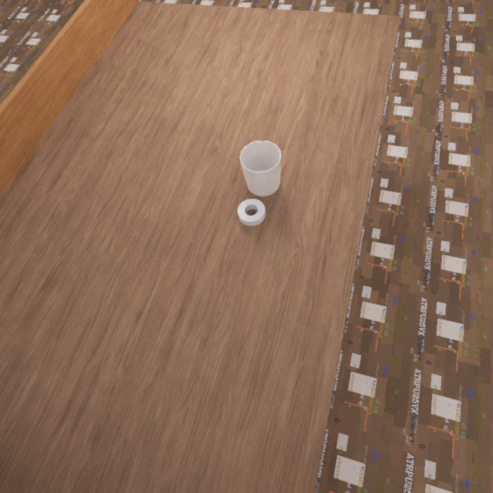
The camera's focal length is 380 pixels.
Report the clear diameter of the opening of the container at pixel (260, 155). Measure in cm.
9.3cm.

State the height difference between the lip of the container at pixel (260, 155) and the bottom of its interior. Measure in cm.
9.4cm.

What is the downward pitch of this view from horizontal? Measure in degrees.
61°.

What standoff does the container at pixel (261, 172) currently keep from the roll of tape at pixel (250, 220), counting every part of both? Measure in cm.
2.2cm.

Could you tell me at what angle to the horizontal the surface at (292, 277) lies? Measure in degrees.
0°.

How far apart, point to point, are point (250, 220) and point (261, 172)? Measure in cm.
11.7cm.

